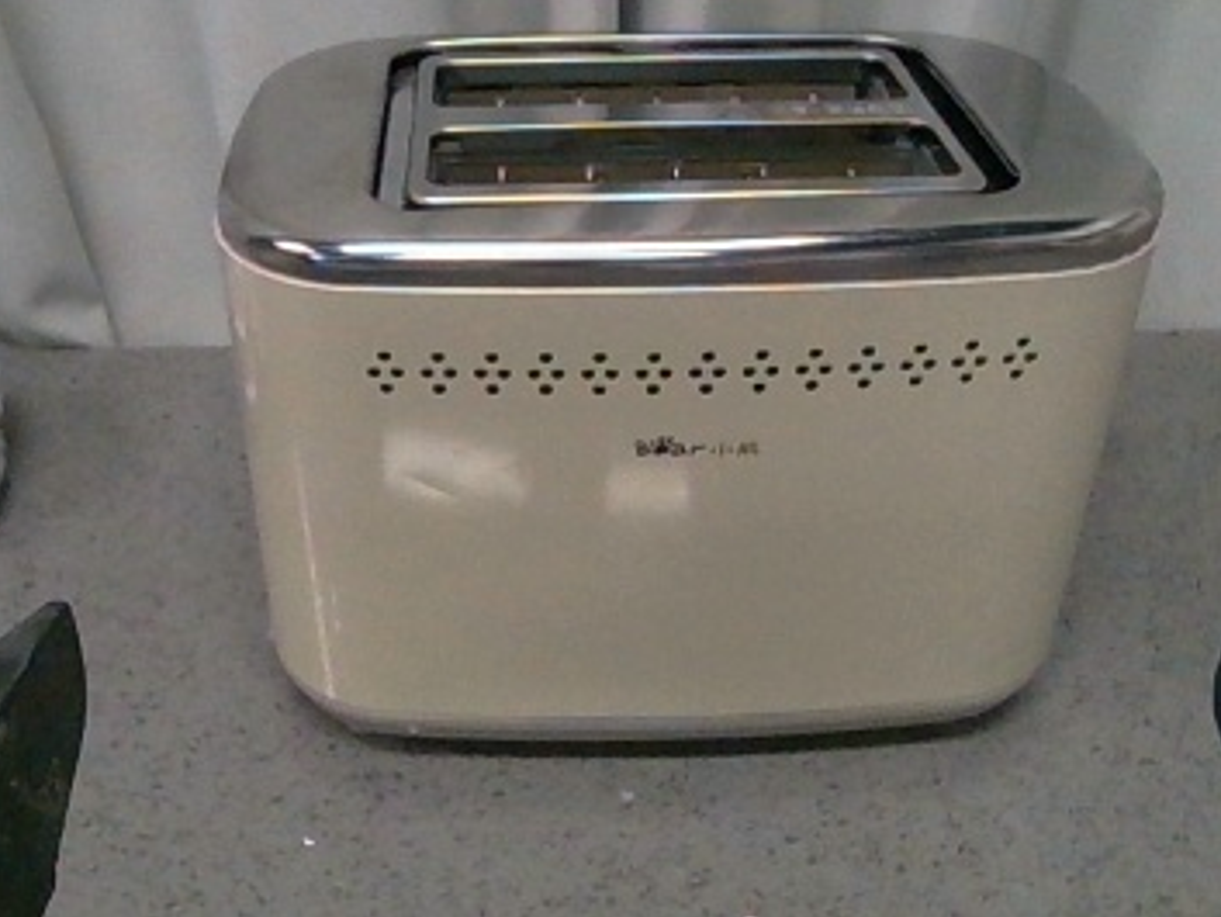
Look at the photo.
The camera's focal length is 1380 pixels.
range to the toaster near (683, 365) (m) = 0.344
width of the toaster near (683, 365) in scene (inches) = 9.2
